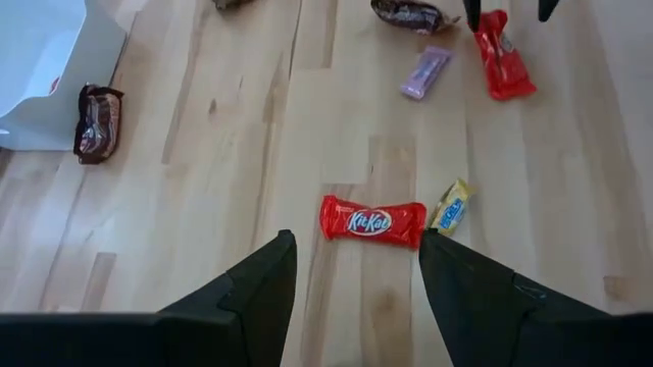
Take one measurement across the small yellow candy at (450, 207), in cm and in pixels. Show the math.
Real span ≈ 2.1 cm
Opposite edges: (439, 202), (463, 214)
Apparent span = √((463 - 439)² + (214 - 202)²) = 27 px
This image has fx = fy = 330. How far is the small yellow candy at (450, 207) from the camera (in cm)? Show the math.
Depth = focal length · real span / apparent span = 330 · 2.1 / 27 = 25.7 cm
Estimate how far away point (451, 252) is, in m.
0.087
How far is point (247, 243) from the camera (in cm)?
30.0
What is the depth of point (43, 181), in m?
0.368
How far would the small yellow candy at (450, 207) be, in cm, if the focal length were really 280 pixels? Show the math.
Depth = focal length · real span / apparent span = 280 · 2.1 / 27 = 21.8 cm
